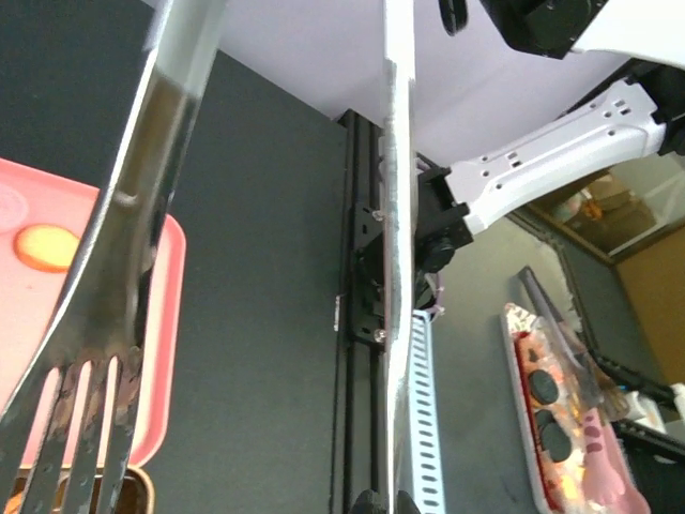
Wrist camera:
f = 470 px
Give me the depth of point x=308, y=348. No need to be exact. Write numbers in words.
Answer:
forty-five centimetres
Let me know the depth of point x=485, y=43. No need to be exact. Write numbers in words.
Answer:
sixty-five centimetres
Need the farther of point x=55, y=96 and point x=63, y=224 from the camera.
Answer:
point x=55, y=96
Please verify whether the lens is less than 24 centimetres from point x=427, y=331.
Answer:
no
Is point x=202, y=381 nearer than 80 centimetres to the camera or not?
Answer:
yes
